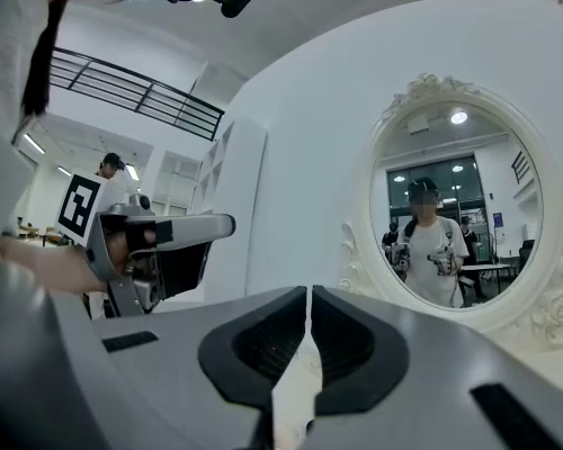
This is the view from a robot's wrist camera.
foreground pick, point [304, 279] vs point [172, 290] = Point [172, 290]
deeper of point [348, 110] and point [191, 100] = Point [191, 100]
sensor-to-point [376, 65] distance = 0.45 m
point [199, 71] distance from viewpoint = 2.95 m
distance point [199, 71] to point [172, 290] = 4.88 m
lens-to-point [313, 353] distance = 0.37 m
